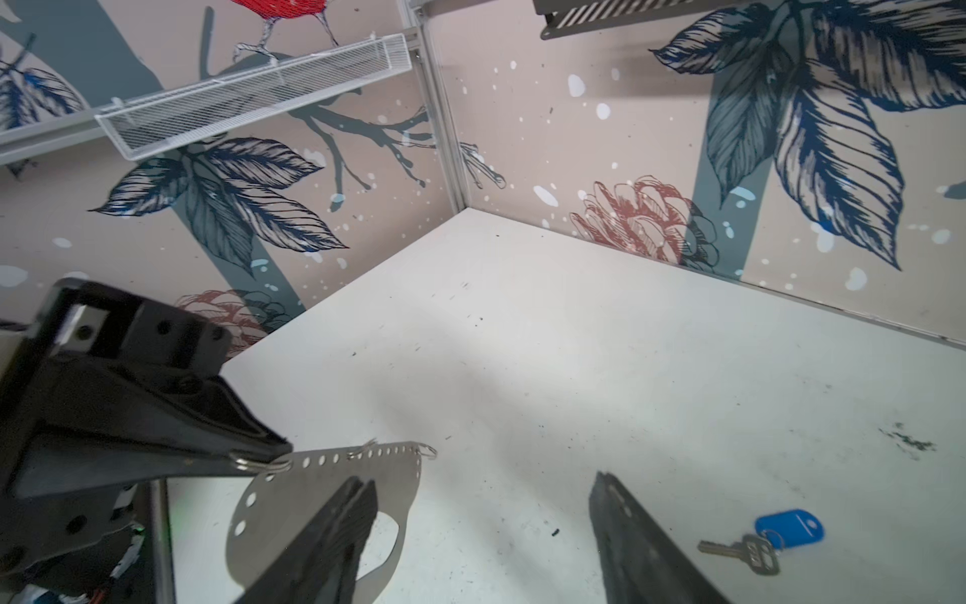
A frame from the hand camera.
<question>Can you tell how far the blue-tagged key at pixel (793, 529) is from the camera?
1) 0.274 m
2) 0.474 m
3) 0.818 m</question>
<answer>1</answer>
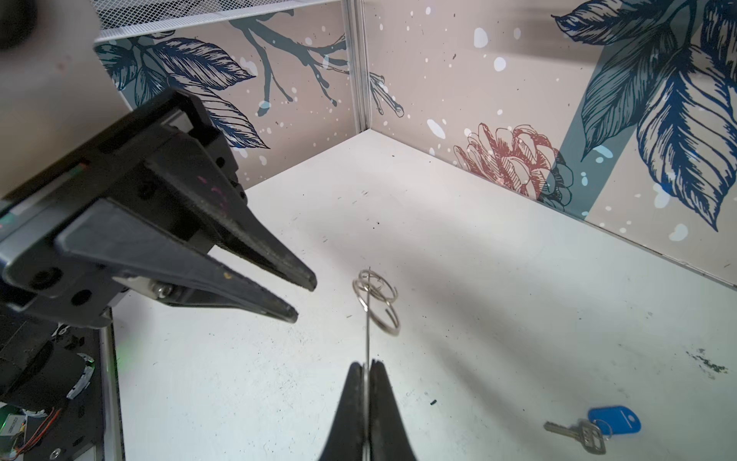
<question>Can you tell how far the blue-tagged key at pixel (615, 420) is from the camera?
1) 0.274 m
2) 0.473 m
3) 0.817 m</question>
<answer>1</answer>
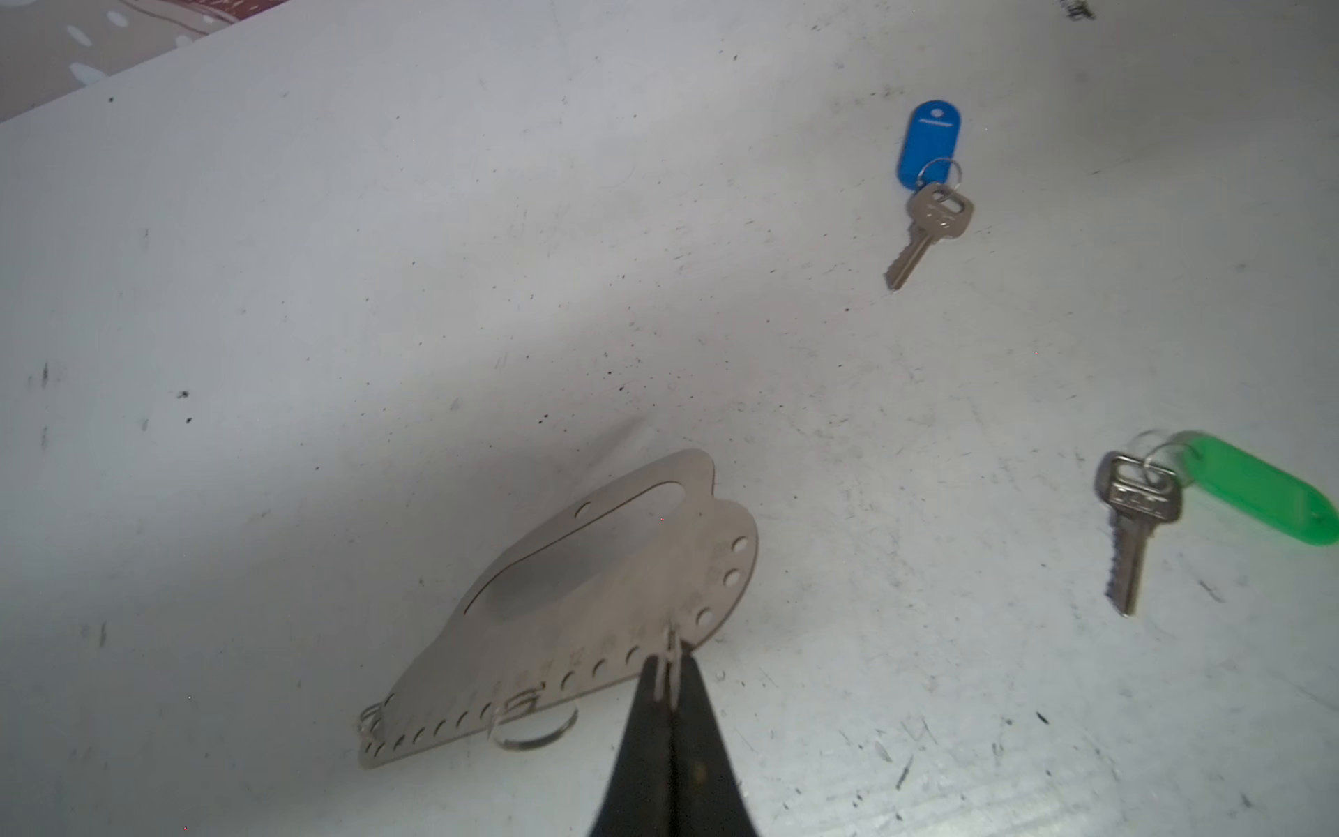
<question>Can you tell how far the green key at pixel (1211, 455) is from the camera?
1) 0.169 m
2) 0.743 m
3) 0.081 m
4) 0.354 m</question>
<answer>1</answer>
